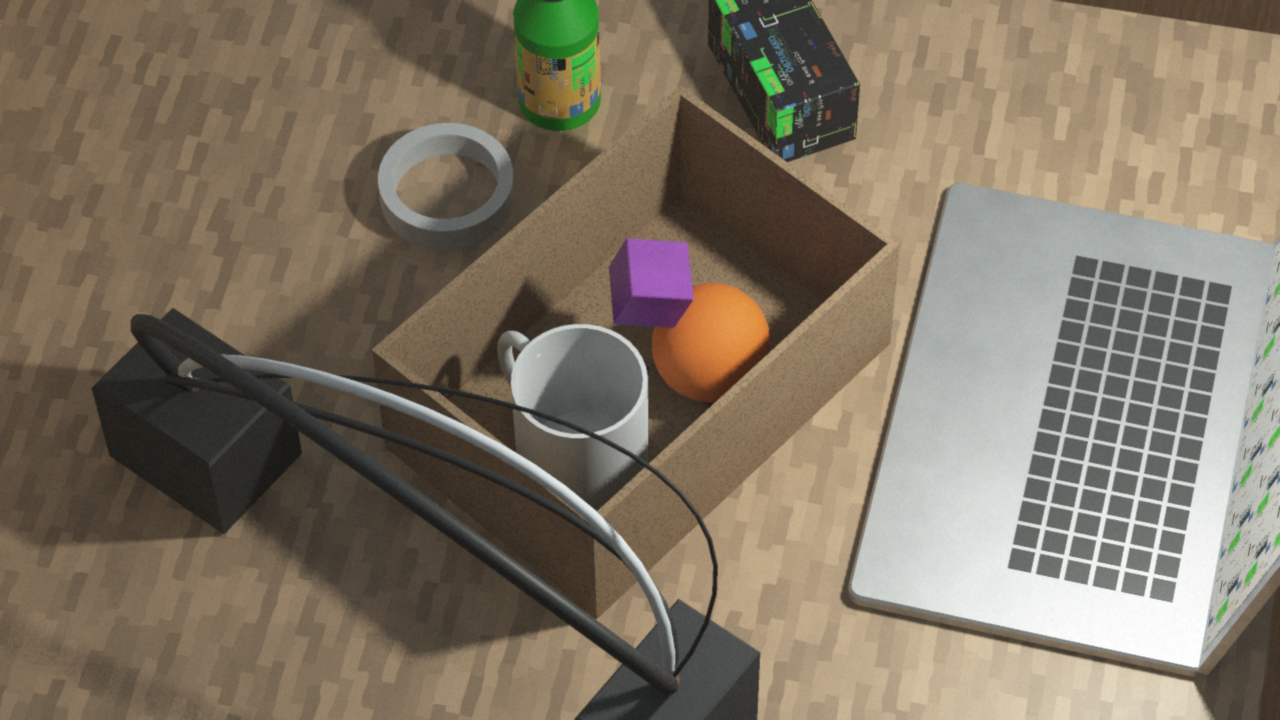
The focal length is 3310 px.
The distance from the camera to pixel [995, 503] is 7 ft.
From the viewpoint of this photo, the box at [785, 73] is 8 ft away.
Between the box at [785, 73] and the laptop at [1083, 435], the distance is 1 ft.
